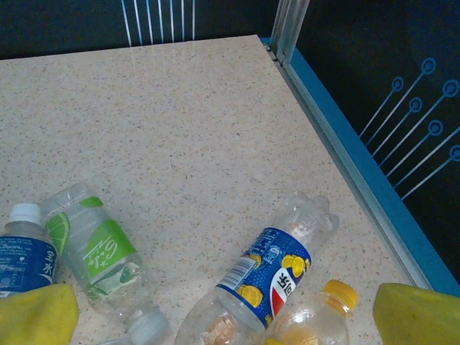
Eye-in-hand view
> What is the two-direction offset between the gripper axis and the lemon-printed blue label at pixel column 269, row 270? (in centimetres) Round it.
right 4 centimetres, then down 11 centimetres
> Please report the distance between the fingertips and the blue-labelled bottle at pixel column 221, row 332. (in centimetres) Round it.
roughly 17 centimetres
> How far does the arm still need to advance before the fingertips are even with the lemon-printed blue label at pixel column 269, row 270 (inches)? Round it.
roughly 5 inches
